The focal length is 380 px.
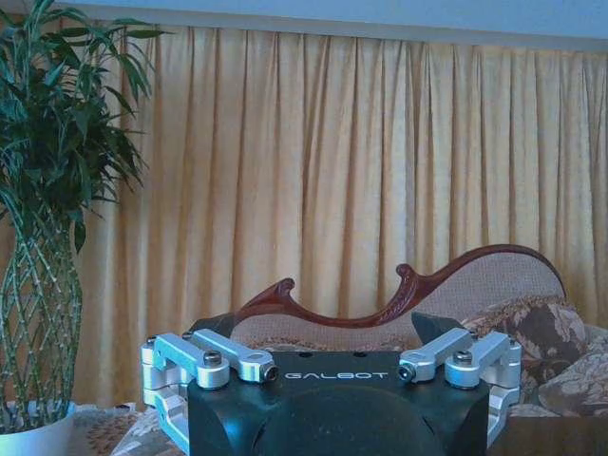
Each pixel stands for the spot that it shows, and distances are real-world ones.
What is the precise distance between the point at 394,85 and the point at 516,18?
704 mm

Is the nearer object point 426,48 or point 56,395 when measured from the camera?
point 56,395

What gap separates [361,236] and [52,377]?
171.4 cm

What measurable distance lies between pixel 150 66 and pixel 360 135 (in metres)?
1.338

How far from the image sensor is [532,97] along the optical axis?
243.3 centimetres

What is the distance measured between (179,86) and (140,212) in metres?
0.791

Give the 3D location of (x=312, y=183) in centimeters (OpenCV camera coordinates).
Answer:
(4.1, -30.4, 230.7)

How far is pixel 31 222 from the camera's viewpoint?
4.871 ft

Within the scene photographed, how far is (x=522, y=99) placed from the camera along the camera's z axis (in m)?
2.429

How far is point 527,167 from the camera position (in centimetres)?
241.2

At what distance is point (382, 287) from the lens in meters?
2.292

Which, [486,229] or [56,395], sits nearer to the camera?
[56,395]

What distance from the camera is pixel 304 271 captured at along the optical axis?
2294 mm

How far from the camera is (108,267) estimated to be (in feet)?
7.105

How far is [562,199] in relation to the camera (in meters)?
2.454

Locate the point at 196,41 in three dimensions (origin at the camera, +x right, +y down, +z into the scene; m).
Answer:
(-0.664, -1.168, 2.262)

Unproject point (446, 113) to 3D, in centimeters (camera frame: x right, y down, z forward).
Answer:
(90.3, -76.4, 237.5)

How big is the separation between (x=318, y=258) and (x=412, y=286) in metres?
0.676

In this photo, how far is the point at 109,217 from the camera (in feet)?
7.141

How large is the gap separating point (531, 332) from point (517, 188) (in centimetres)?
122.5
